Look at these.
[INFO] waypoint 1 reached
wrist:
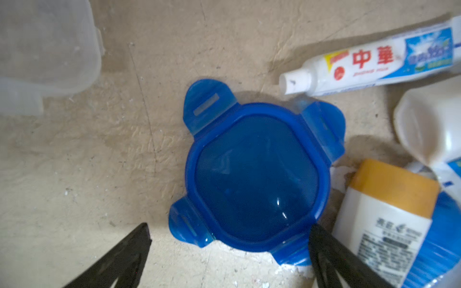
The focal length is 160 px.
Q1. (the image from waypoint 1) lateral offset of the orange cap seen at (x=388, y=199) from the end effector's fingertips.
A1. Right 82 mm.

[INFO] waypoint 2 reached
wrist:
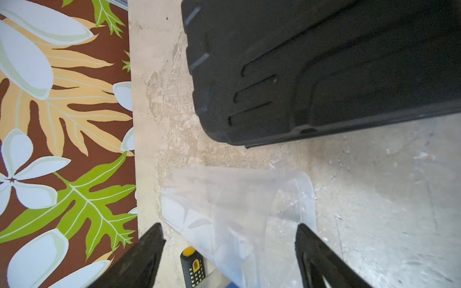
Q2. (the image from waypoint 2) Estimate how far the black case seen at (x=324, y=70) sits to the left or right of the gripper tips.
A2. Right 41 mm.

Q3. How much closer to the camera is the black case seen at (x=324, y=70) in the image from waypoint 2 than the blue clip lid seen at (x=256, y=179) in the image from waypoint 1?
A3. 29 mm.

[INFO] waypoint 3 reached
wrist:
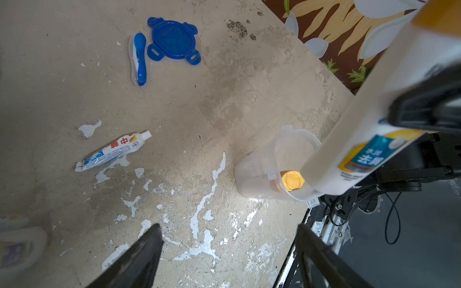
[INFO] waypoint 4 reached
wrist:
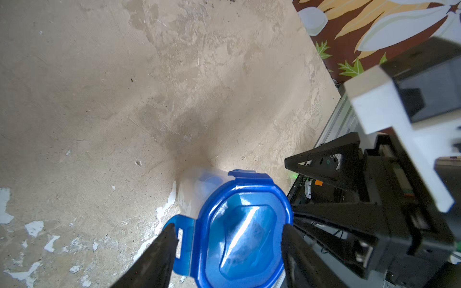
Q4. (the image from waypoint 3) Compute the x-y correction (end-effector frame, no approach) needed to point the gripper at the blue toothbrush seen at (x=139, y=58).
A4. Left 163 mm, then up 83 mm.

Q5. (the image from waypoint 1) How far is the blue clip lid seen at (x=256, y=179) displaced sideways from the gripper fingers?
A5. Right 17 mm.

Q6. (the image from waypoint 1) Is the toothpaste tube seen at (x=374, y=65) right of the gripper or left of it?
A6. Right.

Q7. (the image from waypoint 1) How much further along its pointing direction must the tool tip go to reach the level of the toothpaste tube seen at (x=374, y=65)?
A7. 30 mm.

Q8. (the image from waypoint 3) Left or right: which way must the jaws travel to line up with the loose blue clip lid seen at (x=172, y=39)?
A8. Left.

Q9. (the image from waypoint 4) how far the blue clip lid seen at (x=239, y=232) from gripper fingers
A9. 24 mm.

